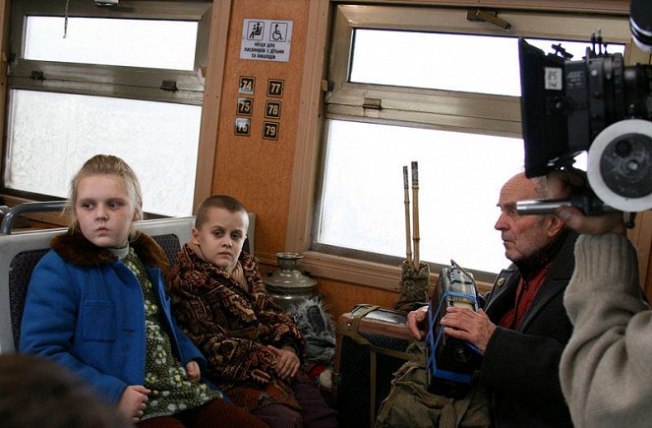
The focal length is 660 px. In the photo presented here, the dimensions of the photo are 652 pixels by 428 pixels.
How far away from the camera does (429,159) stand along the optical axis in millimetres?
3145

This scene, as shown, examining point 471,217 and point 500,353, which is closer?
point 500,353

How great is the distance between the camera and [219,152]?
11.1ft

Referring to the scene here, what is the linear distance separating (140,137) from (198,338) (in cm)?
188

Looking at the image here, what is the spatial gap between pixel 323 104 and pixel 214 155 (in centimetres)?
63

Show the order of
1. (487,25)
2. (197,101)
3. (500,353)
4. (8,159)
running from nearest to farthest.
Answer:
1. (500,353)
2. (487,25)
3. (197,101)
4. (8,159)

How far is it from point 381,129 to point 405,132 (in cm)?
13

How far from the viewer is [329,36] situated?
3211 mm

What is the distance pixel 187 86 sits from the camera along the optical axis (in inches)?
139

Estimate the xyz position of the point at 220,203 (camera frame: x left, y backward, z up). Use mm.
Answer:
(385, -2408, 40)

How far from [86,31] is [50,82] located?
37cm

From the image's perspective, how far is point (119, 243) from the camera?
1.95 m

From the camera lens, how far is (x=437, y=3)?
299 cm

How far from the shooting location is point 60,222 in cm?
378

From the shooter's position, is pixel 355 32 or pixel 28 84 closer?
pixel 355 32

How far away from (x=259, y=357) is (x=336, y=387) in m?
0.45

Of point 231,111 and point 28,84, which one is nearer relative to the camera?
point 231,111

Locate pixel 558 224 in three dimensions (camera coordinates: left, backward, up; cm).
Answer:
(-64, -182, -3)

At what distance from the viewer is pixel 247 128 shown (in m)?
3.32

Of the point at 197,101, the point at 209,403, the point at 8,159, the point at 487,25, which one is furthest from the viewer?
the point at 8,159

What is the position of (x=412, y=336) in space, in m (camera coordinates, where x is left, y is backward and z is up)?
(-0.31, -2.32, -0.43)

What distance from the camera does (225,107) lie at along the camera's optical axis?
336cm

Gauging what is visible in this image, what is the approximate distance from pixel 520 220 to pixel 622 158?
82cm
